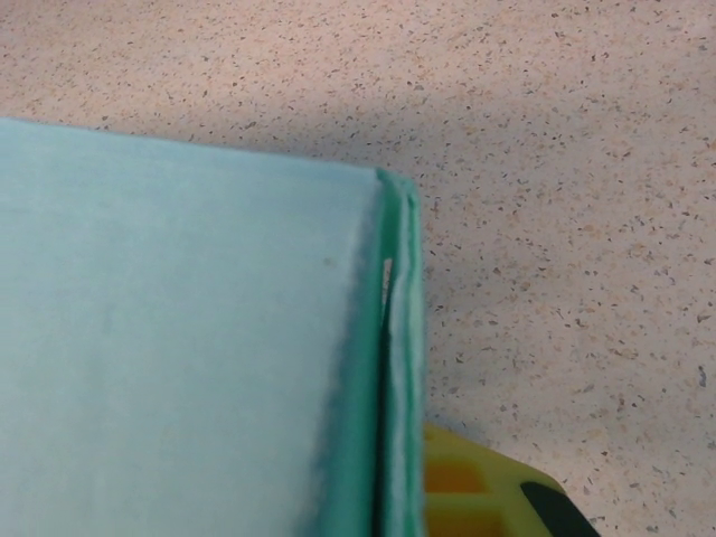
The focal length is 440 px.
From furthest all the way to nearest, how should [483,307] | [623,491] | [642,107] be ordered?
[642,107] > [483,307] > [623,491]

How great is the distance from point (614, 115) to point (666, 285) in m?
0.092

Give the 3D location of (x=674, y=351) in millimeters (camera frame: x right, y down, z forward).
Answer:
(126, 32, 173)

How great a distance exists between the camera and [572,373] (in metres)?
0.178

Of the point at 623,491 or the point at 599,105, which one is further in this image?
the point at 599,105

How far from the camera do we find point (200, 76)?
28.8cm

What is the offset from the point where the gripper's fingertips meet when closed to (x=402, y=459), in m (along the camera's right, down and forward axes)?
(0.006, -0.004, -0.022)

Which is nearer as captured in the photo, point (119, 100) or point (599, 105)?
point (599, 105)

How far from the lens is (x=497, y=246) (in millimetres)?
204

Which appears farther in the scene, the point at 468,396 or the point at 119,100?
the point at 119,100

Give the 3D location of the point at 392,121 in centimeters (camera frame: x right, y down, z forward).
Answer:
(1.8, -8.5, 24.4)

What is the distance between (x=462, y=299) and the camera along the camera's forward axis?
198mm

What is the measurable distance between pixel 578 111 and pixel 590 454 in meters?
0.166

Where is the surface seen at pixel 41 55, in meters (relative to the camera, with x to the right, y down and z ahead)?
(-0.242, -0.166, 0.330)

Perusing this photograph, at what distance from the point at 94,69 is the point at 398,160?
0.242 m

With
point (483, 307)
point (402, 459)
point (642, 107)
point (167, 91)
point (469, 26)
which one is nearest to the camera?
point (402, 459)

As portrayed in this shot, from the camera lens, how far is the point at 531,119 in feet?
0.747

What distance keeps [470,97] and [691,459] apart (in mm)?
194

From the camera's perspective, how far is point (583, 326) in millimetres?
184

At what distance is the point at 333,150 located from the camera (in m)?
0.243

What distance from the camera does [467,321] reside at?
0.194 m

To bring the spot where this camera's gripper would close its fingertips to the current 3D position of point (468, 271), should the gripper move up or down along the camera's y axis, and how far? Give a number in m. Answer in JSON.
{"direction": "up", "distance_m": 0.035}

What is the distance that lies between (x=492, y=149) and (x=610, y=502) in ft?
0.537

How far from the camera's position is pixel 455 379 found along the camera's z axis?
0.607 feet

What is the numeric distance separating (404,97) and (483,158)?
0.201 ft

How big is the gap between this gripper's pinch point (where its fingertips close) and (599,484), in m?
0.119

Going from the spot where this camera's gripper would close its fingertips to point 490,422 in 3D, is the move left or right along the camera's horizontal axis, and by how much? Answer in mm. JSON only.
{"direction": "right", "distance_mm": 51}
